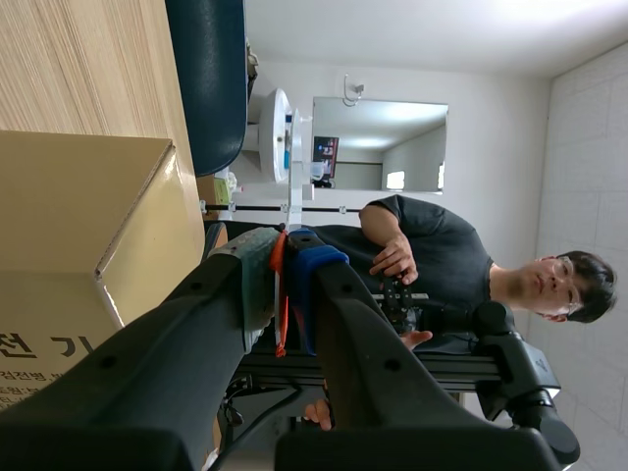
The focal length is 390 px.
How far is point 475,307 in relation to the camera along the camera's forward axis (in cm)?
108.5

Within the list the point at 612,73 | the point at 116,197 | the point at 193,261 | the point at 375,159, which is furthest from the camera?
the point at 375,159

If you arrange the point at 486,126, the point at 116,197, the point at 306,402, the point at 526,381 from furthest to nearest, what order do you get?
the point at 486,126 → the point at 306,402 → the point at 526,381 → the point at 116,197

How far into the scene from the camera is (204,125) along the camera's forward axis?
57.3 cm

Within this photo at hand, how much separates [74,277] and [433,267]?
1055mm

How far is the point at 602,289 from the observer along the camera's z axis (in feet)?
3.280

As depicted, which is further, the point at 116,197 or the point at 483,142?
the point at 483,142

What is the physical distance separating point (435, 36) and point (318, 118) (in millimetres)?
959

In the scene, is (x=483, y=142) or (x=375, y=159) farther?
(x=375, y=159)

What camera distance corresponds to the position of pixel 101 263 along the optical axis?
14.2 centimetres

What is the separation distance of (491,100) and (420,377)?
2.967 metres

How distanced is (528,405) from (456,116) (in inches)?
87.81

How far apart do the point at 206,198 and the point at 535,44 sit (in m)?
2.034

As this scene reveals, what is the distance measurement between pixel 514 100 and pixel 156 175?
9.709 feet

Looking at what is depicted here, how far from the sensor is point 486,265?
3.790 ft

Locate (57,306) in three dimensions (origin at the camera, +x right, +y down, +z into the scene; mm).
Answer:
(-102, 29, 148)

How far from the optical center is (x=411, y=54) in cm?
238.3

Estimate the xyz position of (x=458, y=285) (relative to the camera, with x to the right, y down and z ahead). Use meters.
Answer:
(0.400, 0.149, 1.104)

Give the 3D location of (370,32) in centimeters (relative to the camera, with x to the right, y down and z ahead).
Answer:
(28.3, -112.6, 214.0)

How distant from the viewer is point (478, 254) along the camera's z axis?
3.772 feet

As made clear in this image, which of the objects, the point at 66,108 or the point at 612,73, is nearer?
the point at 66,108

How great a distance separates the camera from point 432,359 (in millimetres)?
899

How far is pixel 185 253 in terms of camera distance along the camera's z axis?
238 mm
